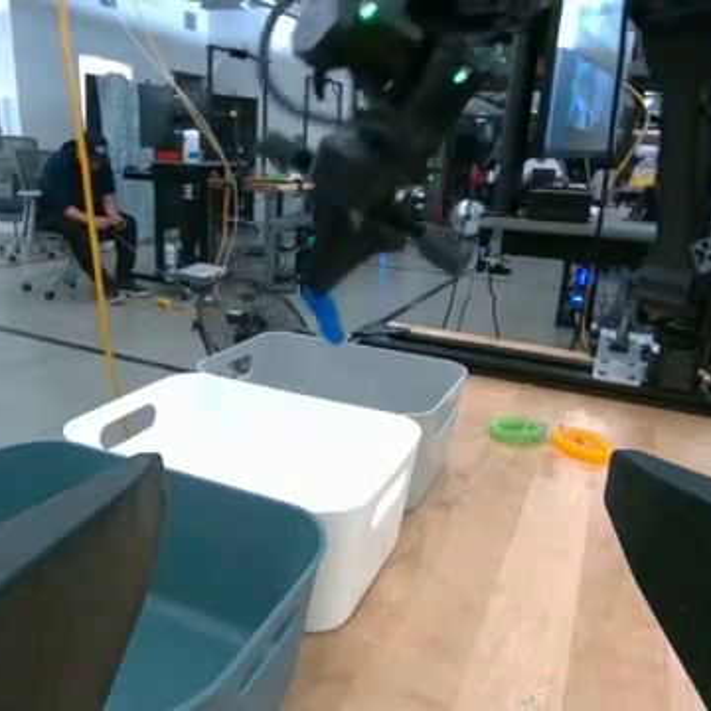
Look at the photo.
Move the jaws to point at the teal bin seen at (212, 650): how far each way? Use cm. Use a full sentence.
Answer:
To center the teal bin seen at (212, 650) on the tool axis, the gripper moves 6.5 centimetres left and 19.0 centimetres down.
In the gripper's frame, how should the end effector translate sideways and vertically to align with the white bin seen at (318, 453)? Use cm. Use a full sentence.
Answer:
To center the white bin seen at (318, 453) on the tool axis, the gripper moves 1.3 centimetres left and 15.8 centimetres down.
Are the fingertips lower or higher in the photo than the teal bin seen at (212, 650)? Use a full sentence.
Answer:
In the photo, the fingertips appear higher than the teal bin seen at (212, 650).
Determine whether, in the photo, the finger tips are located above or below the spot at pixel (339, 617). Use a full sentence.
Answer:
In the photo, the finger tips are above the spot at pixel (339, 617).
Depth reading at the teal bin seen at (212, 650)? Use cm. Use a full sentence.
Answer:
The teal bin seen at (212, 650) lies at roughly 32.0 centimetres from the camera.
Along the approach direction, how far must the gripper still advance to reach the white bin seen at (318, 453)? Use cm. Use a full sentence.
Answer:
Counting only the direction the gripper points, the white bin seen at (318, 453) is ahead of the jaw tips by 30.5 centimetres.
